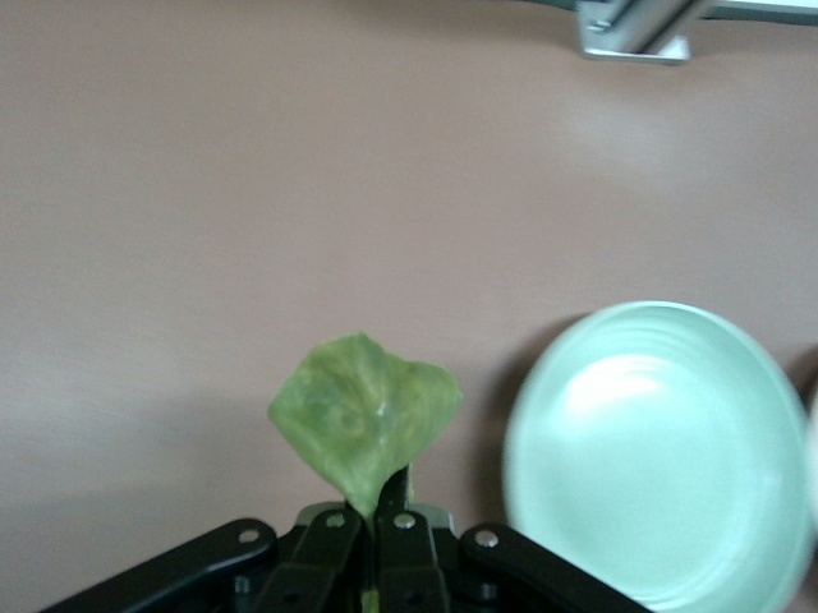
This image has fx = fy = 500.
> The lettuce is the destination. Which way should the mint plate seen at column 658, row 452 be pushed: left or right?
left
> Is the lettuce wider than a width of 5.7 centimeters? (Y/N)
N
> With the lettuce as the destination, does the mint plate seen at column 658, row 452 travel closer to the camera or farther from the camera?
closer
